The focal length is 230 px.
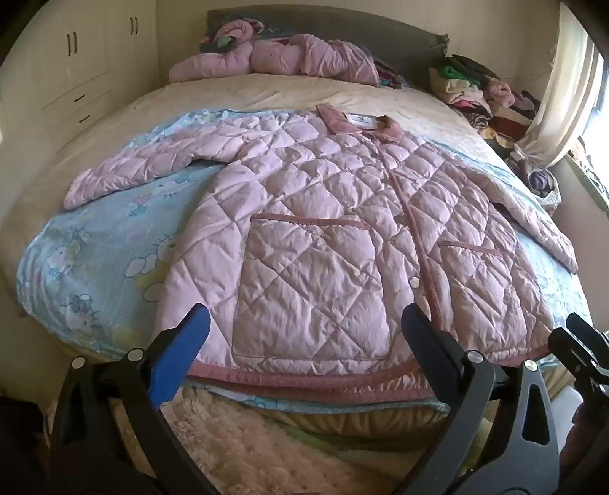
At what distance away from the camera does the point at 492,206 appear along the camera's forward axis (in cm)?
37.8

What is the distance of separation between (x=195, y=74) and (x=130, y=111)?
1.816ft

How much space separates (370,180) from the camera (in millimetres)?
361

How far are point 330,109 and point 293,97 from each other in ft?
1.12

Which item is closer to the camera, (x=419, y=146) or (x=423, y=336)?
(x=423, y=336)

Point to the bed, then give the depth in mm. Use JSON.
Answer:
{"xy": [236, 91], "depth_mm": 847}

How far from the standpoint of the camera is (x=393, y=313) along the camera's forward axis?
217mm

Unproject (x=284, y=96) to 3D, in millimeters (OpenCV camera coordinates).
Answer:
(-74, -564, 780)

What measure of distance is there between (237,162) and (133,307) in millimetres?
273

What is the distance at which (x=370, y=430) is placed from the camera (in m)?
0.19

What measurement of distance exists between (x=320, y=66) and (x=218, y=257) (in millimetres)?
1360

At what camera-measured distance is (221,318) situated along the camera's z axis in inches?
7.96

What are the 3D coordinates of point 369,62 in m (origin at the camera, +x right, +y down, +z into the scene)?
(0.372, -1.025, 1.009)

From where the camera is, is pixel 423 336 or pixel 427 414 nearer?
pixel 423 336

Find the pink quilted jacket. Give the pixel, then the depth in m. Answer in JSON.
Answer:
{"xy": [324, 213], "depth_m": 0.290}

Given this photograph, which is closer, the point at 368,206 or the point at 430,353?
the point at 430,353

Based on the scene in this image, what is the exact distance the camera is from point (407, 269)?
0.25 metres

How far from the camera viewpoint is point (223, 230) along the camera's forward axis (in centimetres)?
25.8

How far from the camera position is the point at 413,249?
265mm
